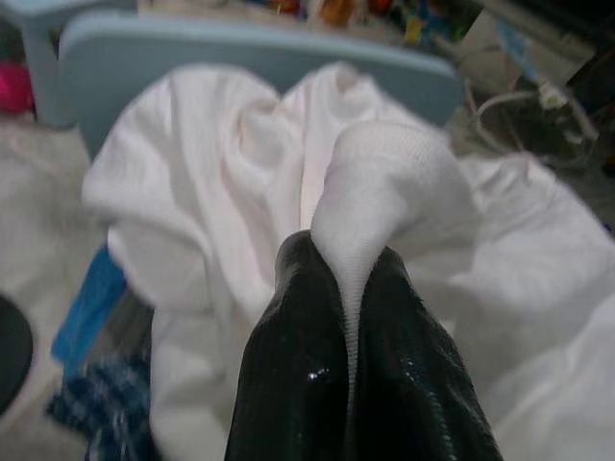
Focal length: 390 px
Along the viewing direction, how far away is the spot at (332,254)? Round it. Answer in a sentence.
The spot at (332,254) has a depth from the camera of 0.07 meters.
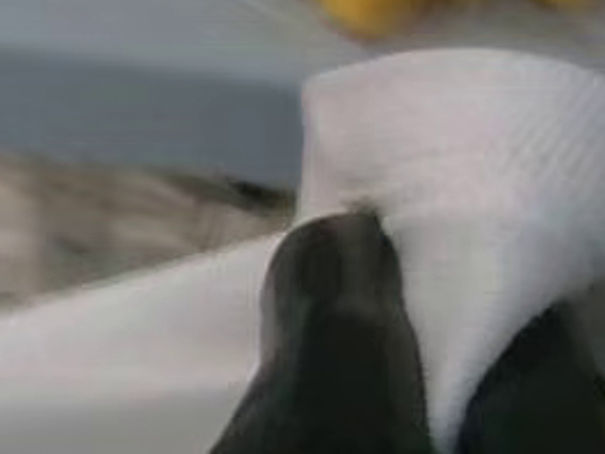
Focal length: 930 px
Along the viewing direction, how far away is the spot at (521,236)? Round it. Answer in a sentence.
The spot at (521,236) has a depth from the camera of 0.07 meters.
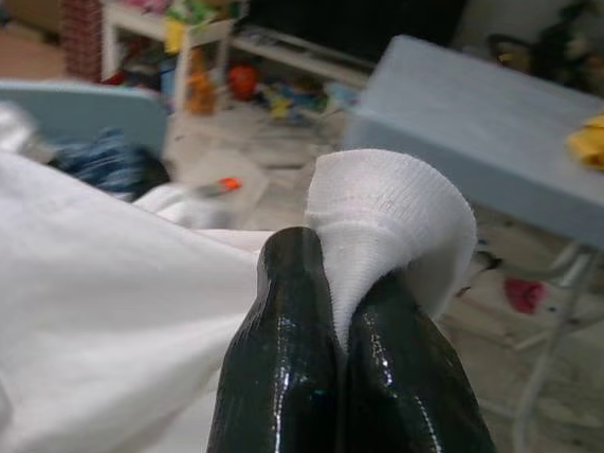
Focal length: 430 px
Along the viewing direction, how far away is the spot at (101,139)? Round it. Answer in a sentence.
The spot at (101,139) has a depth from the camera of 0.41 meters.
